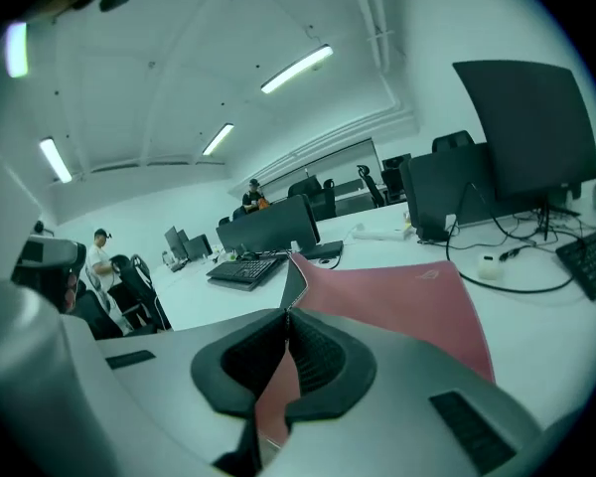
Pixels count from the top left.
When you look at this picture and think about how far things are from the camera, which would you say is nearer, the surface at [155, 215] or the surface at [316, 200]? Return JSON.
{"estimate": "surface at [316, 200]"}
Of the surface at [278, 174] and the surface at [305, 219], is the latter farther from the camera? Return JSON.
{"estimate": false}
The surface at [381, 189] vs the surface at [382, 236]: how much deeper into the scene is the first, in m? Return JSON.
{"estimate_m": 1.92}
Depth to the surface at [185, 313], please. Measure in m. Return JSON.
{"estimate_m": 0.45}
